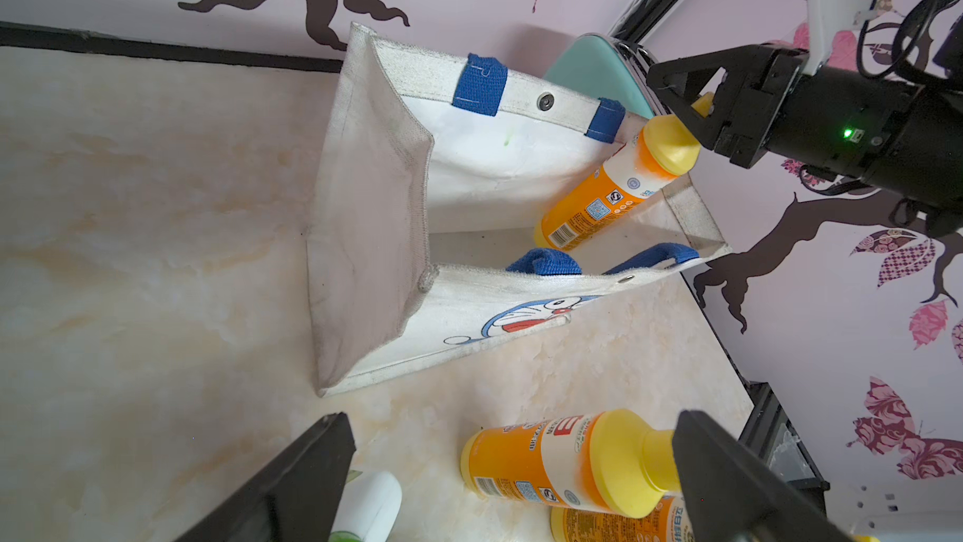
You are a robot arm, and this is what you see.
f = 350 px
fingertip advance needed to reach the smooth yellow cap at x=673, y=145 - 23 centimeters
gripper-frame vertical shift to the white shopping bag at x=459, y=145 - 2 centimeters up
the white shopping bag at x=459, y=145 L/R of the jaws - Left
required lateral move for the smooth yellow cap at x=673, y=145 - Right
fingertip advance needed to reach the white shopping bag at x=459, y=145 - 22 centimeters
